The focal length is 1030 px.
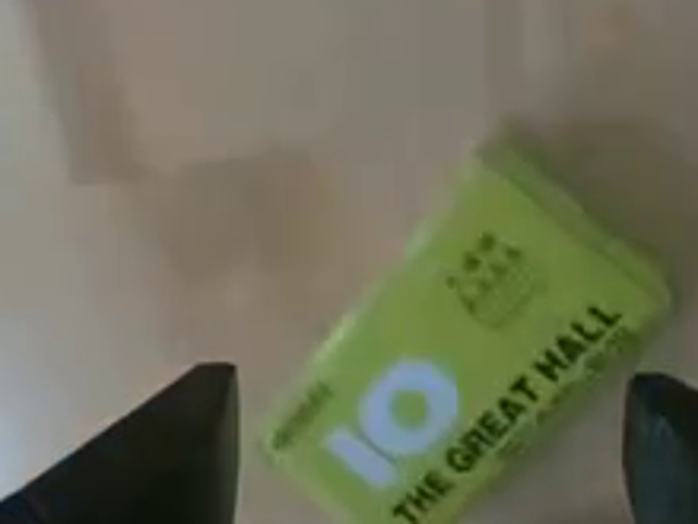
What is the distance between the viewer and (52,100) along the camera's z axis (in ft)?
0.590

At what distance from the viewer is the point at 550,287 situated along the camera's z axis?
0.143 metres

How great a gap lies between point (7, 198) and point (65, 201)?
12 millimetres

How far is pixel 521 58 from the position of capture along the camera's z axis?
0.496ft

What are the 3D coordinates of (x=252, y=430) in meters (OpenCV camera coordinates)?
(-0.017, 0.030, 0.184)

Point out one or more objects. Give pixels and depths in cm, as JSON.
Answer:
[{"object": "small lime-green box", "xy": [474, 354], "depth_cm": 14.9}]

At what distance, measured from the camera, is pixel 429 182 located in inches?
6.33

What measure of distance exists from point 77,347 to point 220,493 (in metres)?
0.103

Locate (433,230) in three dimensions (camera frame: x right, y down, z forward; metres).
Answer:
(0.012, -0.005, 0.147)

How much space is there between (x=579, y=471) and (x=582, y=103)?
2.31 inches

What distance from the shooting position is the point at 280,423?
162 millimetres

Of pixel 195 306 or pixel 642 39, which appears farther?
pixel 195 306

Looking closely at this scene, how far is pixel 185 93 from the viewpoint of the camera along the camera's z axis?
0.171 m

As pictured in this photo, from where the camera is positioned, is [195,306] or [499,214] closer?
[499,214]

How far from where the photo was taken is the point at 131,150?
177 millimetres

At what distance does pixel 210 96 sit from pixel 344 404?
0.055 meters

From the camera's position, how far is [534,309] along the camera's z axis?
144 millimetres
